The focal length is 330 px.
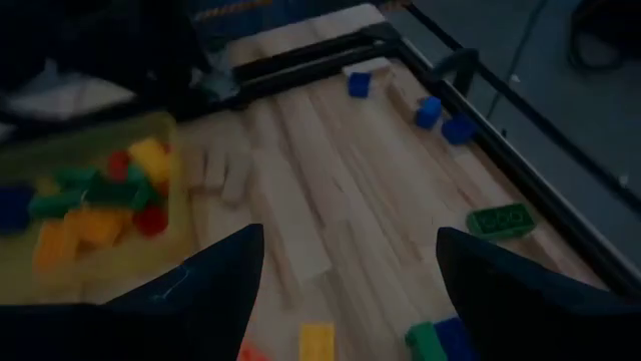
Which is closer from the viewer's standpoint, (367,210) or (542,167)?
(367,210)

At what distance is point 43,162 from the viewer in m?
0.419

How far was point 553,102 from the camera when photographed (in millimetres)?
1648

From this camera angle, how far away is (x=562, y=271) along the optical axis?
322 millimetres

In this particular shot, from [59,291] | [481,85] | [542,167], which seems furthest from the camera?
[481,85]

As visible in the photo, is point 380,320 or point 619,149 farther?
point 619,149

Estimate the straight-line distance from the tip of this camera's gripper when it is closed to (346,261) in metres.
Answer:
0.266

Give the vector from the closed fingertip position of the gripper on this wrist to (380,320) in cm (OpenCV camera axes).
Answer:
(4.6, 12.1, 21.9)

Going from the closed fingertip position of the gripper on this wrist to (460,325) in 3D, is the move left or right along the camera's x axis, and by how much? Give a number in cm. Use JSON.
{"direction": "right", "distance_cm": 11.5}

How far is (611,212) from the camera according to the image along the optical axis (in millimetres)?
1284

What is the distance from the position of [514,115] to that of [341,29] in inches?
53.11

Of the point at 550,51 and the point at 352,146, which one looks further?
the point at 550,51

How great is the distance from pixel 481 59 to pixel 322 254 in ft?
6.341

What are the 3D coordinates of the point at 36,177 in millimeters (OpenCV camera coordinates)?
(-380, -6, 425)

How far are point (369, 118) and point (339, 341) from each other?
307 mm

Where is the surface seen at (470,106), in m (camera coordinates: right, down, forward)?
(0.209, -0.108, 0.463)

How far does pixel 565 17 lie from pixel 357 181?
2453mm

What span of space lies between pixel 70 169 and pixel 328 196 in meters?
0.343

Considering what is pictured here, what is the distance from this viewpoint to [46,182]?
0.431 metres

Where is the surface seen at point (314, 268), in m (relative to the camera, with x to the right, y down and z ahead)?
(-0.010, 0.095, 0.362)

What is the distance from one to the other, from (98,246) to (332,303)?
27.0cm

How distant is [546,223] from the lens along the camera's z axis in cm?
37.5

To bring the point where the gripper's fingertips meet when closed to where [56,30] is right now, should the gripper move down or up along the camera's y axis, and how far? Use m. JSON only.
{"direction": "up", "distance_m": 0.121}

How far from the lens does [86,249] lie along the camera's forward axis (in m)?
0.366

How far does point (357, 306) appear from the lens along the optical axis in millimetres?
337

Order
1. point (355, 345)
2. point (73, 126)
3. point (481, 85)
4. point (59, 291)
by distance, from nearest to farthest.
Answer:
1. point (355, 345)
2. point (59, 291)
3. point (73, 126)
4. point (481, 85)

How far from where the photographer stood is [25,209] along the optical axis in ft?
1.313
